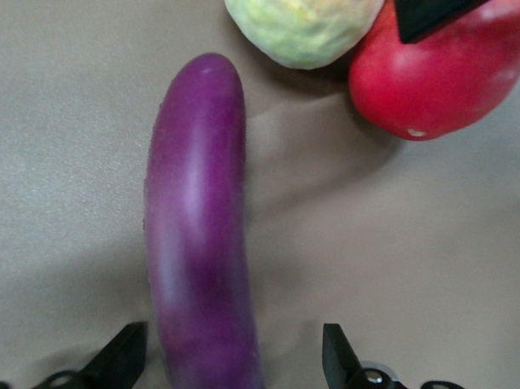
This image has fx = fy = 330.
### I'm aiming for the apple near (435,81): left or right from here?
Right

### In this picture, how far from the camera is the apple near (435,81)?
Approximately 13.2 cm

### What's the move from fingertips to the eggplant near (199,247), per gripper axis?
Left by 0.9 cm, up by 5.2 cm, back by 4.2 cm

